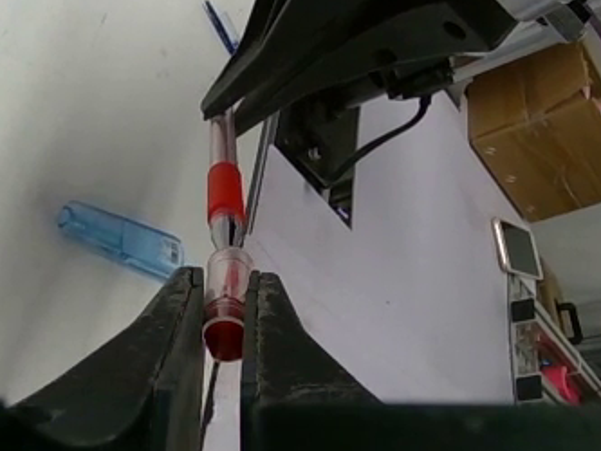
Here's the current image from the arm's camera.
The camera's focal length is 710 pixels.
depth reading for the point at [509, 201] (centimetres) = 105.7
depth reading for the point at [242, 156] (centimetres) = 51.8
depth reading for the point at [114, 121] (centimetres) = 41.7
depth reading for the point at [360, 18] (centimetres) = 21.7
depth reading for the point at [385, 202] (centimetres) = 70.4
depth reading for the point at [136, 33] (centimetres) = 45.6
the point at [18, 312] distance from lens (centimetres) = 33.0
